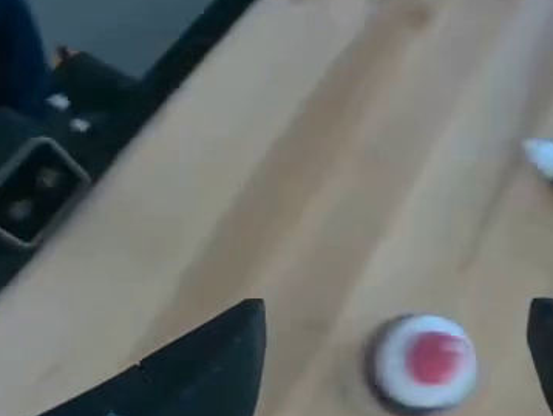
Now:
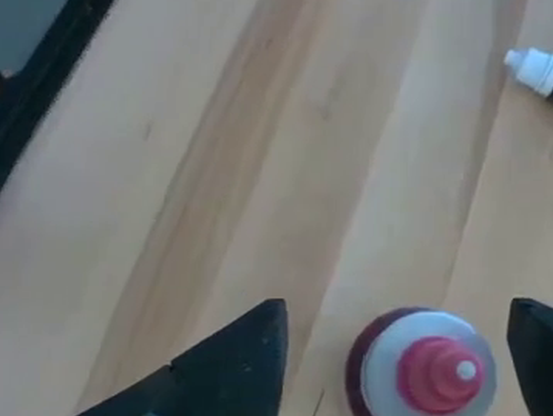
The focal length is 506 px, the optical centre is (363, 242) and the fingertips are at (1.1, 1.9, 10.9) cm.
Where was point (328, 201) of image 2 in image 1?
[363, 226]
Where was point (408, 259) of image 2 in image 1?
[422, 281]
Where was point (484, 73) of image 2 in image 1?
[505, 151]
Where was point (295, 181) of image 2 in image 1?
[340, 206]
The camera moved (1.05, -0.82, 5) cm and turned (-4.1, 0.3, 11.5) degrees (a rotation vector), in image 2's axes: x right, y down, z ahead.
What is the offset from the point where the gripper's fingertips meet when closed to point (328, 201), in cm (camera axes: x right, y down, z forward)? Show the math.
Match in image 1: (363, 226)
Lens distortion: small
With the camera's turn undone = (363, 226) rotated by (4.1, -0.3, -11.5) degrees = (354, 190)
Parallax in x = 354 - 328 = 26 px
Pixels from centre = 354 - 363 = -9 px
Depth = (focal length · move right - pixels from centre · move ahead) / parallax = (506 · 1.05 - (-9) · 5) / 26 = (531.3 - (-45)) / 26 = 576.3 / 26 = 22.2 cm
Right of the camera = (x - centre x) · depth / focal length = (328 - 363) · 22.2 / 506 = -1.5 cm
Down from the camera = (y - centre y) · depth / focal length = (201 - 242) · 22.2 / 506 = -1.8 cm
Offset = (right, down, depth) - fingertips = (-1.5, -1.8, 22.2) - (1.1, 1.9, 10.9) = (-2.6, -3.7, 11.3) cm
If I closed now, would that point be between the fingertips? no
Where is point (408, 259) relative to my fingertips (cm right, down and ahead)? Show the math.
Match in image 1: (422, 281)
Lens distortion: small, but the shift is too small to rely on once the turn is undone
Depth ≈ 20.7 cm
Right of the camera = (x - centre x) · depth / focal length = (408 - 363) · 20.7 / 506 = 1.8 cm
Down from the camera = (y - centre y) · depth / focal length = (259 - 242) · 20.7 / 506 = 0.7 cm
Offset = (right, down, depth) - fingertips = (1.8, 0.7, 20.7) - (1.1, 1.9, 10.9) = (0.7, -1.2, 9.8) cm
If I closed now, would that point be between the fingertips? no
